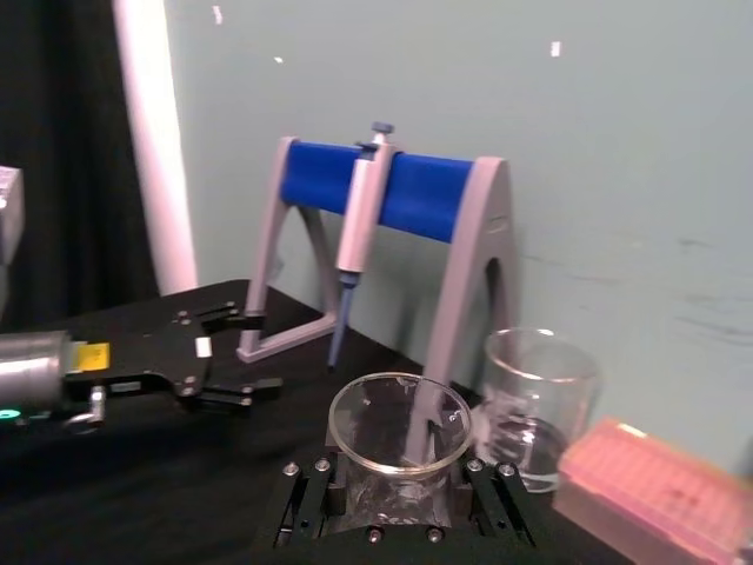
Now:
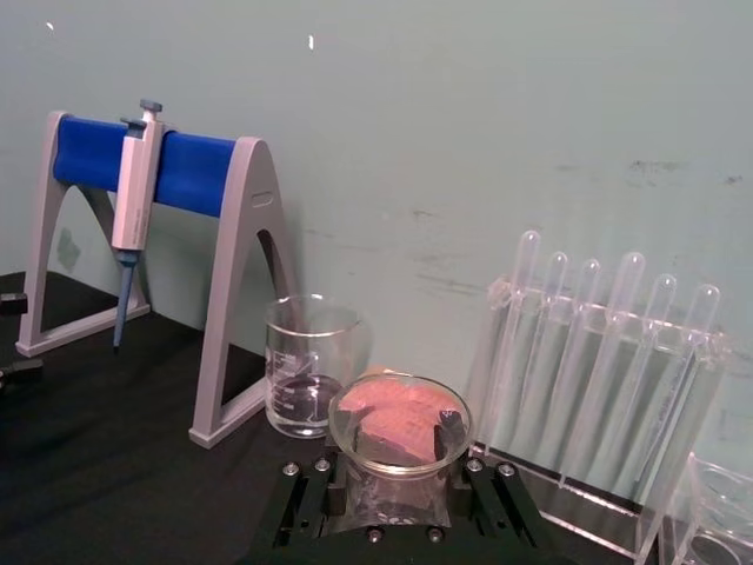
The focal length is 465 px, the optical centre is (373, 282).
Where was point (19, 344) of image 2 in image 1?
[240, 350]
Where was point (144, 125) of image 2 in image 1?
[376, 147]
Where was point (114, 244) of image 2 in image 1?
[339, 265]
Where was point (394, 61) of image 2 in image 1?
[671, 61]
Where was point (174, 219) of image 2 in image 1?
[379, 238]
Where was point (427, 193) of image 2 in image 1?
[704, 220]
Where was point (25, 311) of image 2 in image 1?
[261, 326]
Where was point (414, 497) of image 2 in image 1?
moved
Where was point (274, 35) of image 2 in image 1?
[511, 46]
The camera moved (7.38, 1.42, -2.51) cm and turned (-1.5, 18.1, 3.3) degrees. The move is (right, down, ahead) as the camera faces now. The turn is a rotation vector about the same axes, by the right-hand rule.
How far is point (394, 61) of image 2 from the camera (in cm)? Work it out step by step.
In image 1: (671, 61)
Lens distortion: small
Corrected for the turn = (671, 61) rotated by (1.5, -18.1, -3.3) degrees = (485, 64)
Shift in x = 485 - 394 = 91 px
Pixels from centre = 485 - 373 = 112 px
Depth = (focal length · move right - pixels from centre · move ahead) / shift = (465 · 7.38 - 112 · (-2.51)) / 91 = (3431.7 - (-281.12)) / 91 = 3712.82 / 91 = 40.8 cm
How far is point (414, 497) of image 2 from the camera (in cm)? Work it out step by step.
In image 1: it moved, so can't triangulate
Depth by eye ≈ 13.7 cm
